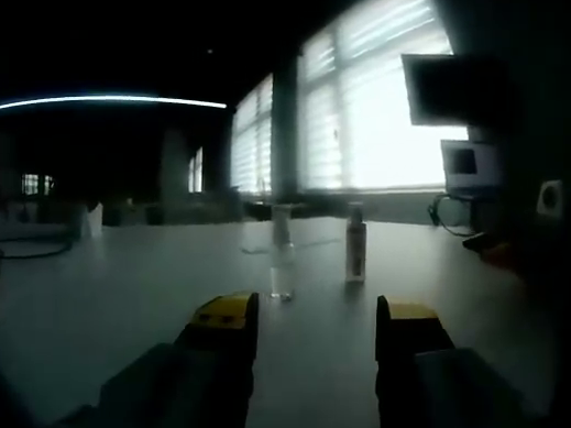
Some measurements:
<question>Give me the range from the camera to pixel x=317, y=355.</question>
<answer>0.17 meters.</answer>
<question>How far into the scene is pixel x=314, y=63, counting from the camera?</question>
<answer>2.15 meters.</answer>
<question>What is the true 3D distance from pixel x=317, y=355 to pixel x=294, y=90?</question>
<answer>2.82 meters.</answer>
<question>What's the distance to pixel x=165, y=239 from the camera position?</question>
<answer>0.70 meters.</answer>
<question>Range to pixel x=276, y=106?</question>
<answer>2.86 meters.</answer>
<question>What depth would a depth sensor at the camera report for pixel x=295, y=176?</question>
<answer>2.55 meters.</answer>
